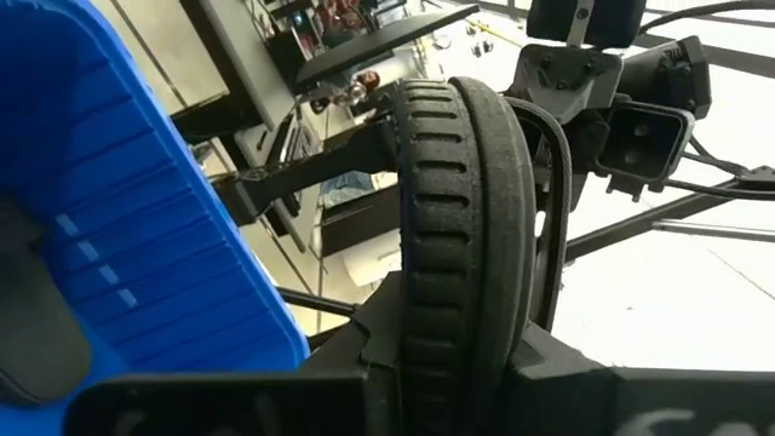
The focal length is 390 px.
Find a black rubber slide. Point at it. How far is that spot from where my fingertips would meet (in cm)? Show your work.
Where the fingertips would meet: at (427, 290), depth: about 11.0 cm
Black rubber slide: at (466, 183), depth: about 6.9 cm
Ahead = object depth - fingertip depth = 6.9 - 11.0 = -4.1 cm
Right of the fingertips: about 0.3 cm
Down from the fingertips: about -2.6 cm
Distance = sqrt(ahead^2 + right^2 + down^2) = sqrt((-4.1)^2 + 0.3^2 + (-2.6)^2) = 4.9 cm
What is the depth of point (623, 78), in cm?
30.0
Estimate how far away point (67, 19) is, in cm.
30.7
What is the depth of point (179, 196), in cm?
38.4
